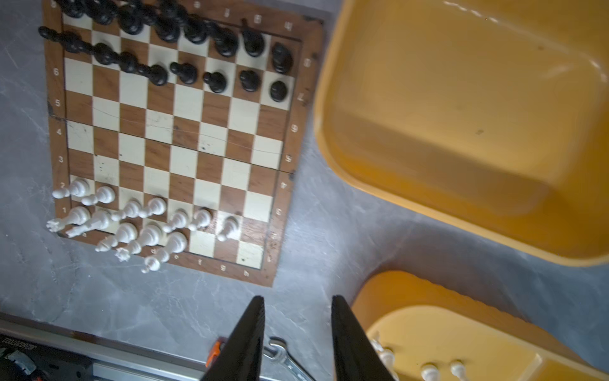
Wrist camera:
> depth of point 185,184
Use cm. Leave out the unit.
20.9
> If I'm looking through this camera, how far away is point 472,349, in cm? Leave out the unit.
24.4
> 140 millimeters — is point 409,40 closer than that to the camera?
No.
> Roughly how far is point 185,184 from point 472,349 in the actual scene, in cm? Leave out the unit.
35.8
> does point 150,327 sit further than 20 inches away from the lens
No.
